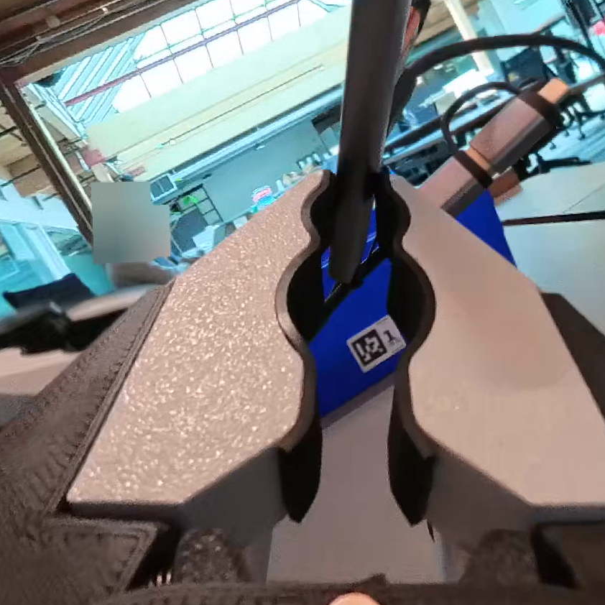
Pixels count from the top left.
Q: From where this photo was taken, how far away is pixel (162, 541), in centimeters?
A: 6.7 centimeters
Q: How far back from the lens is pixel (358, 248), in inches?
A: 5.9 inches
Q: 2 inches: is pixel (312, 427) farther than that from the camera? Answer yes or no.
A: yes
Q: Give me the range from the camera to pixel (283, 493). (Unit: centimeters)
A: 7.7 centimeters
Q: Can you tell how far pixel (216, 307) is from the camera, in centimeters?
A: 9.3 centimeters
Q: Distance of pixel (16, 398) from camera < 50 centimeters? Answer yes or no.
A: yes
